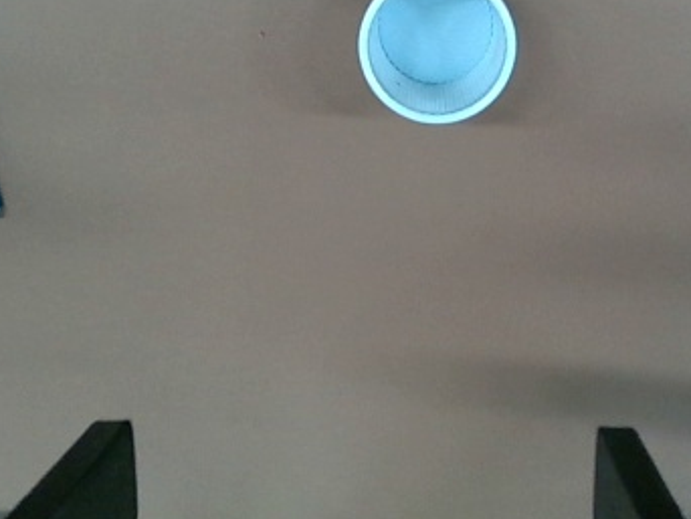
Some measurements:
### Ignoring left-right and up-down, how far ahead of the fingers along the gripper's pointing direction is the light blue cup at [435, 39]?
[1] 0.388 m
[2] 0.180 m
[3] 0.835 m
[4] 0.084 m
1

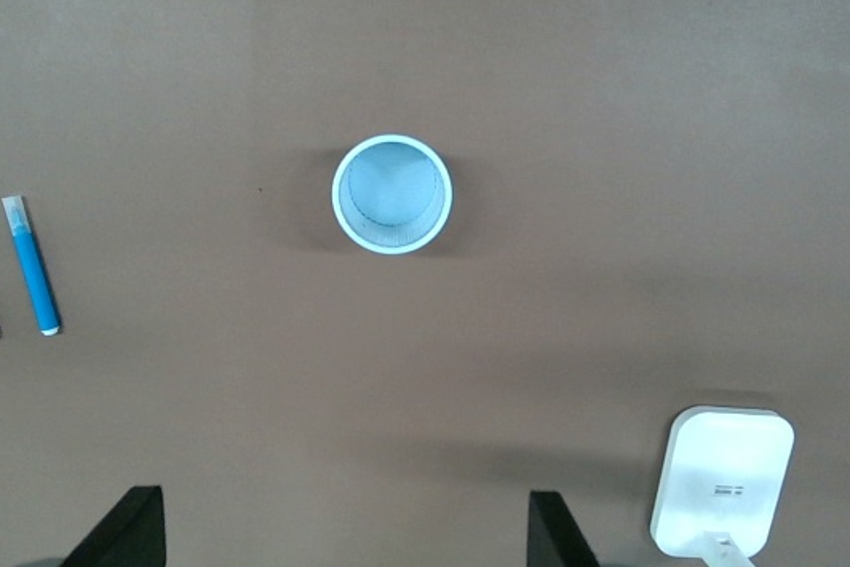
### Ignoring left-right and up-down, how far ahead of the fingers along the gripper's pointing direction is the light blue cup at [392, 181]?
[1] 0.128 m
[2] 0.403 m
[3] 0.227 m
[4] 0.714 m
2

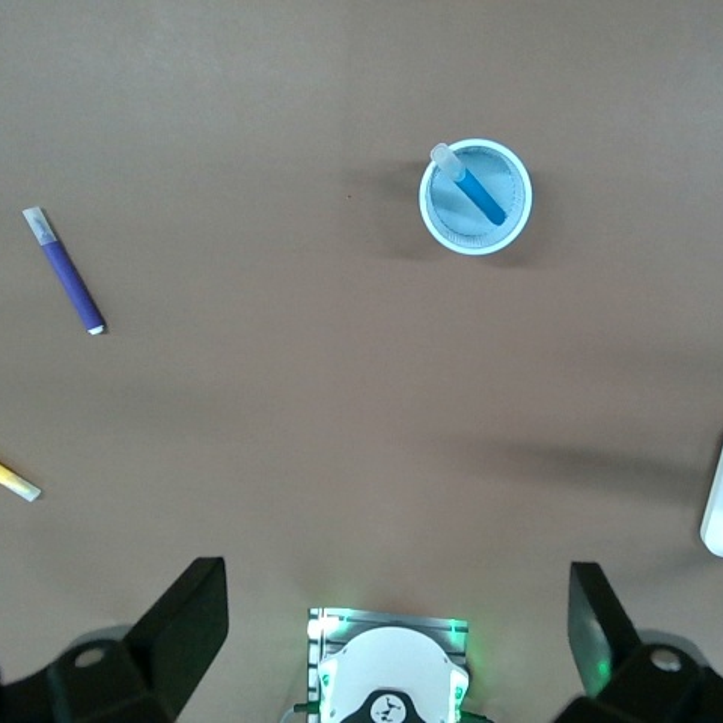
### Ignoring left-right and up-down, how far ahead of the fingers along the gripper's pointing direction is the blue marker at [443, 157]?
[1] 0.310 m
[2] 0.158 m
1

